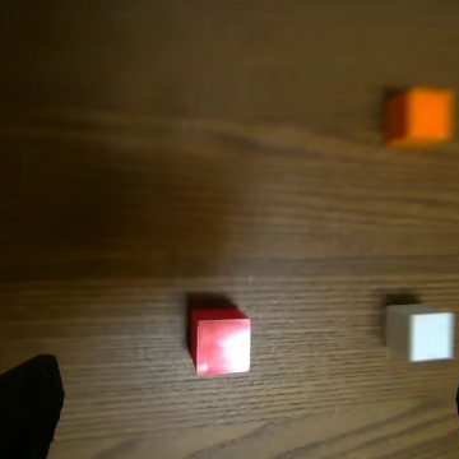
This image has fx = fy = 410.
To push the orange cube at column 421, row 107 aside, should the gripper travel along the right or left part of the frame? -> Right.
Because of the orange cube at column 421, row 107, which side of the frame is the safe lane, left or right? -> Left.
